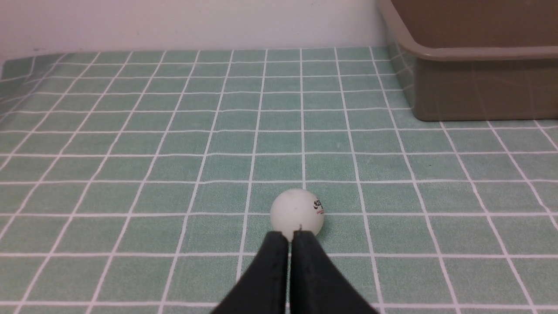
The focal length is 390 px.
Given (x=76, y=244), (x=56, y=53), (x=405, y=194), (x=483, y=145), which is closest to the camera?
(x=76, y=244)

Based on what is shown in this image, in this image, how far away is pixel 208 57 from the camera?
524mm

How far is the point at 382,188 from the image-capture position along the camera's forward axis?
32.3cm

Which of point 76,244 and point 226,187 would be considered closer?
point 76,244

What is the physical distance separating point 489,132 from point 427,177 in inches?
3.82

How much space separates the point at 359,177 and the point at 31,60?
1.537 feet

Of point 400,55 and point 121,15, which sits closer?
point 400,55

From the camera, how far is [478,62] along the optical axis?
1.084ft

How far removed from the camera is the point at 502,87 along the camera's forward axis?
0.35 metres

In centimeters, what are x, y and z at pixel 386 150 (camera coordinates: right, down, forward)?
(9.7, -1.0, 36.1)

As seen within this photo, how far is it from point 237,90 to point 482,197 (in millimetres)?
276

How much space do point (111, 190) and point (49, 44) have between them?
1.079ft

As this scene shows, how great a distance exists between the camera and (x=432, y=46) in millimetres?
510

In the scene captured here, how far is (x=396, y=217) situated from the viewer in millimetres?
299

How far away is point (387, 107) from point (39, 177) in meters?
0.34

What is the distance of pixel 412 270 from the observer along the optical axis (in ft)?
0.86

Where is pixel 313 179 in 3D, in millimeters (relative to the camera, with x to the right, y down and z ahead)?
(27, 15, 334)

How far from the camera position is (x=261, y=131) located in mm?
391

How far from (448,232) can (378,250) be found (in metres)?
0.06

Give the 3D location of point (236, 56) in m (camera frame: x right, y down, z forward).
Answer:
(-0.059, -0.141, 0.524)

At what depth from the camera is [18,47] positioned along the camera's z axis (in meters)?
0.54

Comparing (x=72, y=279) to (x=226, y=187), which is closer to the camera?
(x=72, y=279)

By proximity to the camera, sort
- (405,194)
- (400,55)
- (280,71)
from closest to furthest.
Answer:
(405,194) → (400,55) → (280,71)
